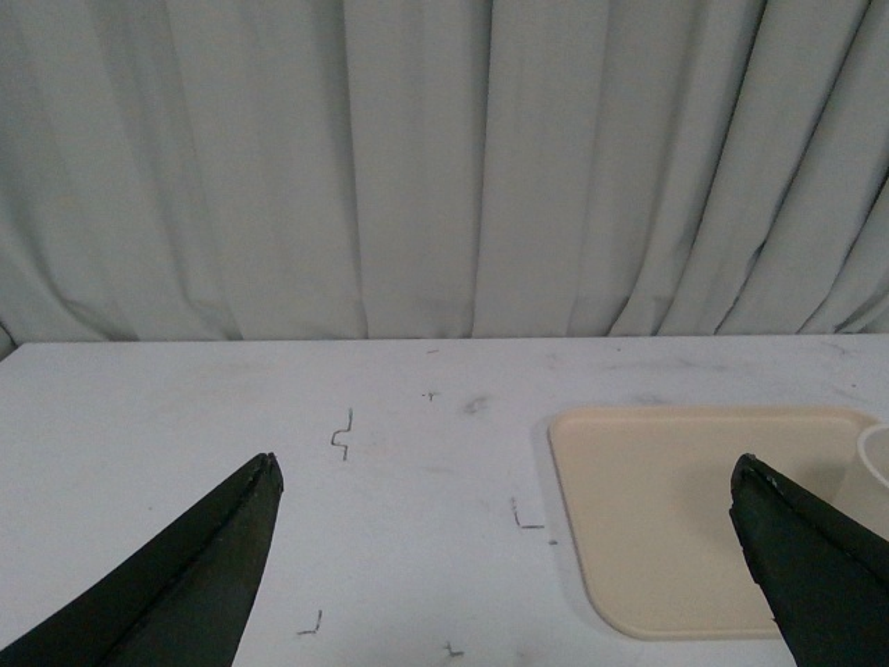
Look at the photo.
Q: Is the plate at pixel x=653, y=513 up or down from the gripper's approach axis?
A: Down
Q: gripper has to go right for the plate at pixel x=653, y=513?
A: Yes
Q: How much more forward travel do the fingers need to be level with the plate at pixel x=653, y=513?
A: 21.8 centimetres
